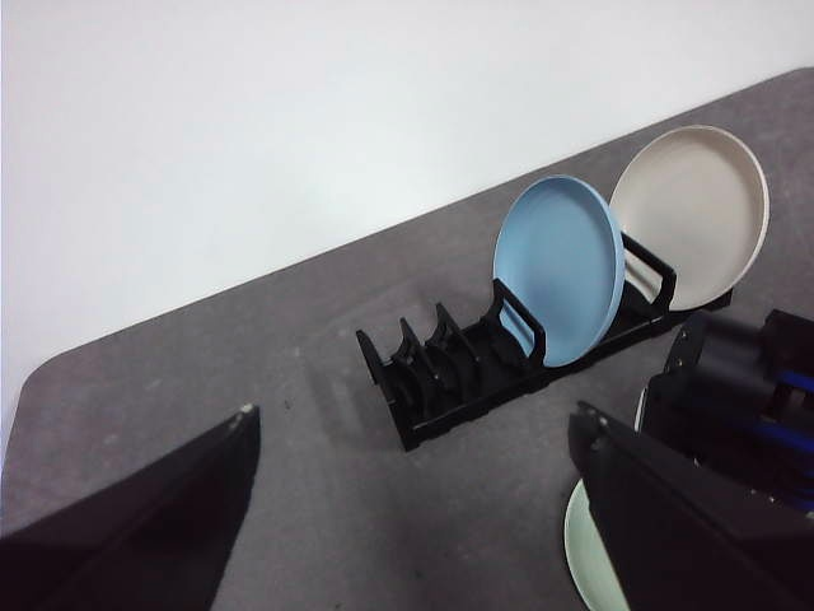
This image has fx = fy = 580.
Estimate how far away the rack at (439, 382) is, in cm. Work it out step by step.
Physical span ≈ 11.3 cm
Edge pixels: (506, 287), (550, 382)
Span in the image = √((550 - 506)² + (382 - 287)²) = 105 px
Distance from the camera = focal length × physical span / span in the image = 580 × 11.3 / 105 = 62.4 cm
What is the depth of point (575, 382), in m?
0.620
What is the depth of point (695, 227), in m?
0.634
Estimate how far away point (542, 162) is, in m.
0.951
